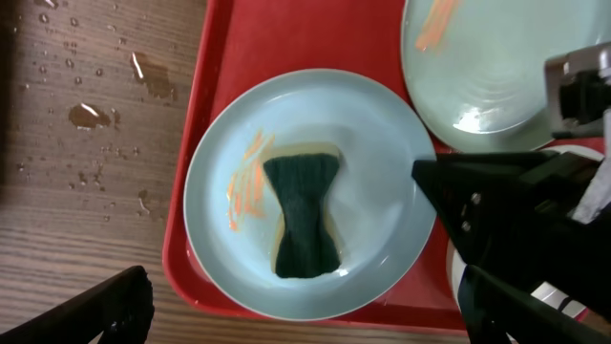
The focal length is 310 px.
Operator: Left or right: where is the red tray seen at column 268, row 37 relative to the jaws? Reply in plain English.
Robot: Left, as far as I can tell.
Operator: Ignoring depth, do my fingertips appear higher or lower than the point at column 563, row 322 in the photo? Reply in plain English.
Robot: The fingertips are higher in the photo.
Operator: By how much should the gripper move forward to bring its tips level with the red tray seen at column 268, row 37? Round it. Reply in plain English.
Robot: Looks like 6 inches.
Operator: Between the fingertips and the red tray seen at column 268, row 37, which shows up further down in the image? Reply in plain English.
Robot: In the image, the fingertips appear further down.
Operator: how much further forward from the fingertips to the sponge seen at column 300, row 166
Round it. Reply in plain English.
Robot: Looks like 4 inches.
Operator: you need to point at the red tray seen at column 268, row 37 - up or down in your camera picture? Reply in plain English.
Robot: The gripper should go up.
